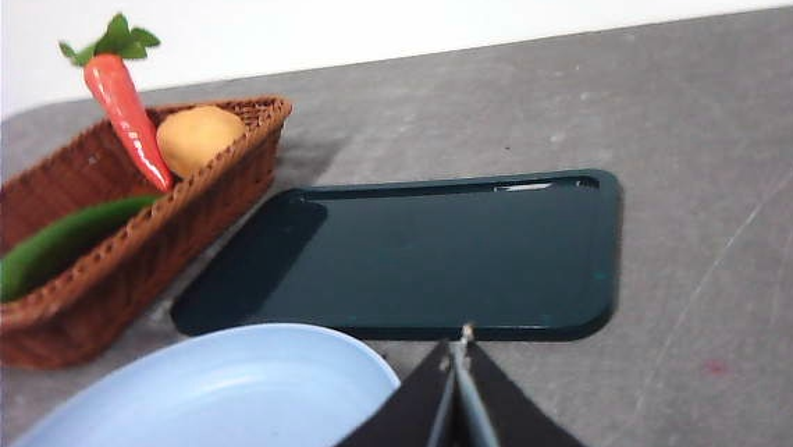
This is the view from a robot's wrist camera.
**Question:** left or right to line up w/ the pepper at (64, 247)? Format: JSON
**Answer:** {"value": "left"}

**Question:** What about the dark tray at (418, 258), within 0.19 m of the jaw tips? Format: JSON
**Answer:** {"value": false}

**Question:** How much further along its pointing direction must the tool tip go to reach the level of the basket at (139, 229), in metres? Format: JSON
**Answer:** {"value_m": 0.227}

**Question:** How much does the wrist need to advance for the fingertips to be even with the pepper at (64, 247), in metres? Format: JSON
**Answer:** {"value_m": 0.287}

